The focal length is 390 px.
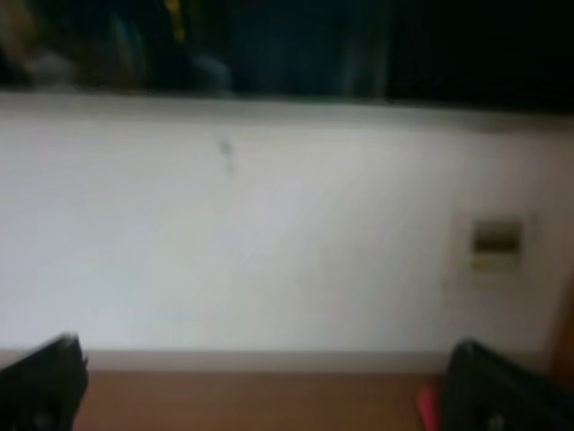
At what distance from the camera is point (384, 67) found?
523 millimetres

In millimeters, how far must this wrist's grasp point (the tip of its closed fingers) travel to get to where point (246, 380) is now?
550

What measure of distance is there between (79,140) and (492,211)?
0.597m

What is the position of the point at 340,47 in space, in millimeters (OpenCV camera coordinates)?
(69, -220, 510)

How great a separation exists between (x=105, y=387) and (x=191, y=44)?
498mm

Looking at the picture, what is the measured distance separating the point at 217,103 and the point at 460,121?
0.336 meters

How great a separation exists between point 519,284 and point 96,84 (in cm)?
70.1

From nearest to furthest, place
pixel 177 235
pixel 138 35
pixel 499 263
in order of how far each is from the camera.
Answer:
1. pixel 138 35
2. pixel 177 235
3. pixel 499 263

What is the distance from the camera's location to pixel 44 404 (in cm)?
7.6

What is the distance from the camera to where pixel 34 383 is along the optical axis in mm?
72

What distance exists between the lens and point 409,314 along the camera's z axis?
0.636 meters

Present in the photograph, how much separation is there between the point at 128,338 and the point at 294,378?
26.9 centimetres

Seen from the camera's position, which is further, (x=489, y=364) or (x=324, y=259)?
(x=324, y=259)

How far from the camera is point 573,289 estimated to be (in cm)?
65.1

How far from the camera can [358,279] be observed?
607 mm

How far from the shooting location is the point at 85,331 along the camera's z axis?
58.7 cm

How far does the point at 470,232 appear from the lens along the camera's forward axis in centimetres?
60.1

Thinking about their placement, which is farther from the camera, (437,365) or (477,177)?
(437,365)

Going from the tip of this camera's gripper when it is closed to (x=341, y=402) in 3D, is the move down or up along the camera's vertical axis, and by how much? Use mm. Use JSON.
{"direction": "down", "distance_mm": 237}

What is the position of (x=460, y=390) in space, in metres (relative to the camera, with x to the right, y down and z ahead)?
(0.040, 0.041, 0.092)

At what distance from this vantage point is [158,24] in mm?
485

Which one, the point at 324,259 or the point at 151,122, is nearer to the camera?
the point at 151,122

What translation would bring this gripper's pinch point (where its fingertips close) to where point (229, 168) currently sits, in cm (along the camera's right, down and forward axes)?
(-7.5, -10.0, 43.9)

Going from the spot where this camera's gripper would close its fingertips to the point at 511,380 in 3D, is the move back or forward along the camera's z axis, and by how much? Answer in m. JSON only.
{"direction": "back", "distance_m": 0.020}

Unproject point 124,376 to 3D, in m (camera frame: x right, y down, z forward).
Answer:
(-0.248, 0.246, 0.578)

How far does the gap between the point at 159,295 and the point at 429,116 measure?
0.468m

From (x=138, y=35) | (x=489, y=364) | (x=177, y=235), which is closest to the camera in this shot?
(x=489, y=364)
